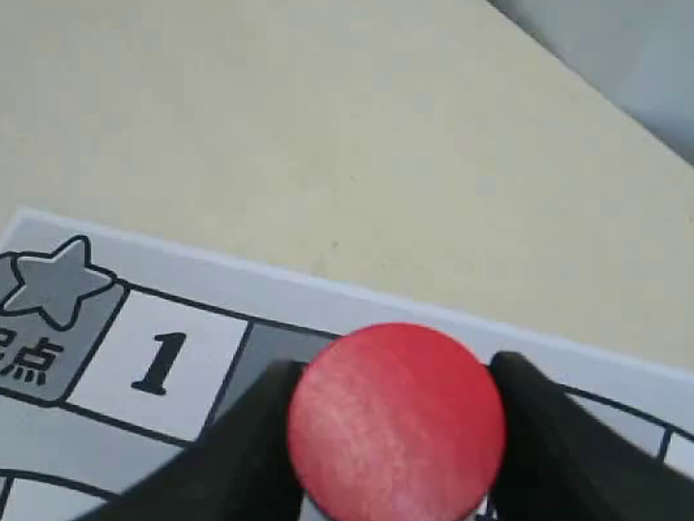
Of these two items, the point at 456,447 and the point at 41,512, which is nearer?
the point at 456,447

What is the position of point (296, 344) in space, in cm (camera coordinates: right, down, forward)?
(-1.8, 2.9, 22.5)

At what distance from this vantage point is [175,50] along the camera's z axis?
315mm

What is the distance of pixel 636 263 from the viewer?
0.245 metres

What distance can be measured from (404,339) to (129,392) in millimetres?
138

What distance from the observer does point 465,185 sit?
0.874ft

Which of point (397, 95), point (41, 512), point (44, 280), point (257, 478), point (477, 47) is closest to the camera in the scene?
point (257, 478)

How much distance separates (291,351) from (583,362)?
0.102 metres

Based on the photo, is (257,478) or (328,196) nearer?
(257,478)

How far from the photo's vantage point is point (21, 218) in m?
0.256

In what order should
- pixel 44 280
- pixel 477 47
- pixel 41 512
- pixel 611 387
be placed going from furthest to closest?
1. pixel 477 47
2. pixel 44 280
3. pixel 611 387
4. pixel 41 512

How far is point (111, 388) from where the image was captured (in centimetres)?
21.6

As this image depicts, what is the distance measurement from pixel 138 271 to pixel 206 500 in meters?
0.183

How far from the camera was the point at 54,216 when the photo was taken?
10.11 inches

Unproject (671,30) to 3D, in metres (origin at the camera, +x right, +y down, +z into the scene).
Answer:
(0.132, -0.094, 0.258)

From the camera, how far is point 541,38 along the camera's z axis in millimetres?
324

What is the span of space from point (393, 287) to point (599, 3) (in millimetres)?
163

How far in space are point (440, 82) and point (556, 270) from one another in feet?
0.369

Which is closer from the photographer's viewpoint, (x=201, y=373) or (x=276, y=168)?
(x=201, y=373)

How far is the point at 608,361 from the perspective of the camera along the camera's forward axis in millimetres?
221

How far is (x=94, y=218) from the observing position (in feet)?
0.841

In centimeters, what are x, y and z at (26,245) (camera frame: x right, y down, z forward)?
(-12.1, -0.6, 24.9)

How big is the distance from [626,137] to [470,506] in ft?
0.779
